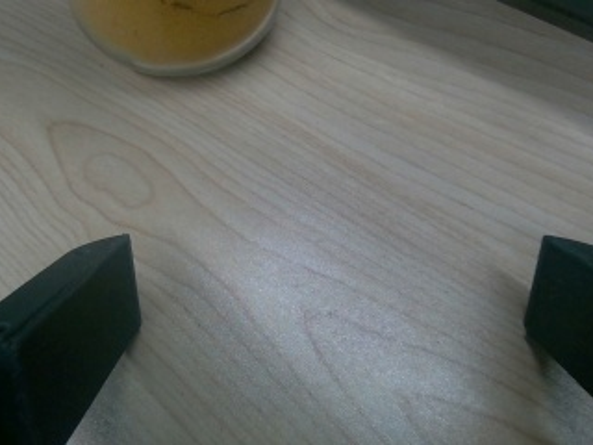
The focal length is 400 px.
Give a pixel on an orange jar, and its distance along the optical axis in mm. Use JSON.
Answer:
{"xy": [176, 32], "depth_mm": 107}

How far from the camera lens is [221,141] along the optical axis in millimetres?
116

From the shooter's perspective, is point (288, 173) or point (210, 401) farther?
point (288, 173)

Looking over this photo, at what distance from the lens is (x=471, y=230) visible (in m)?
0.103

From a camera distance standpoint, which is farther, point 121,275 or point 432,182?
point 432,182

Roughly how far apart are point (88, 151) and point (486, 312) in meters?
0.114

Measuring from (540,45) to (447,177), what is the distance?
0.213ft

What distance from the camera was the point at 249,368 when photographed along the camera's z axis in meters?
0.088

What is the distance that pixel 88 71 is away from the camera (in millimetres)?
129

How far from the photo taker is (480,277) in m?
0.097

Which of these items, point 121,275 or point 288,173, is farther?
point 288,173

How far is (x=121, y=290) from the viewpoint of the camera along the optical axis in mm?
78

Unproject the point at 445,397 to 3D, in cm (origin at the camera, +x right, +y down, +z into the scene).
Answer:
(3.2, 3.7, 8.5)

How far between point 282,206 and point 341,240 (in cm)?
1.8

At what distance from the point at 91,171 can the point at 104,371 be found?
6.1 cm

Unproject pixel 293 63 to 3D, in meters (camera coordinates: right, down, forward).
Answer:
(-0.001, -0.051, 0.129)

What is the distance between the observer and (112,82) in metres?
0.127

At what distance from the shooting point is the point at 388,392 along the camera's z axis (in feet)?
0.281
